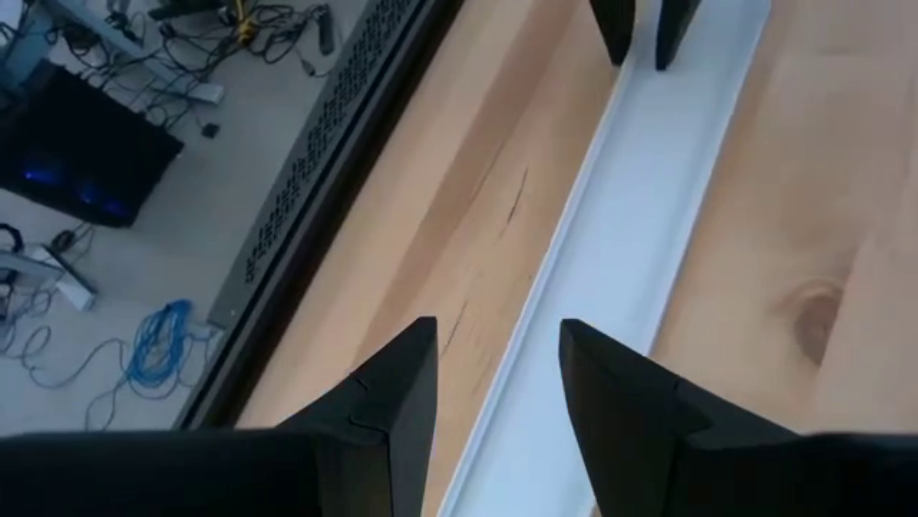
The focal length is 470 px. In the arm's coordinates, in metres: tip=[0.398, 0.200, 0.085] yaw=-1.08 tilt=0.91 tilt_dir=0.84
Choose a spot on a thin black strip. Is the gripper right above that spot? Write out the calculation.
Thin black strip: pixel (215, 404)
Going straight down, the gripper lands at: (579, 407)
Gap right in the image ≈ -0.187 m
Gap up in the image ≈ 0.015 m
Image right, in the arm's axes = (cos(yaw), sin(yaw)) = (cos(-1.08), sin(-1.08)) = (0.471, -0.882)
Image up, in the arm's axes = (-sin(yaw), cos(yaw)) = (0.882, 0.471)
Move = gap right * image right + gap up * image up = -0.187 * (0.471, -0.882) + 0.015 * (0.882, 0.471) = (-0.075, 0.172) m
New position = tip + move = (0.398, 0.200) + (-0.075, 0.172) = (0.323, 0.372) m
Distance to move = sqrt((-0.075)^2 + 0.172^2) = 0.188 m
Lined up (within 0.02 m)? 0.188 >= 0.02, so no
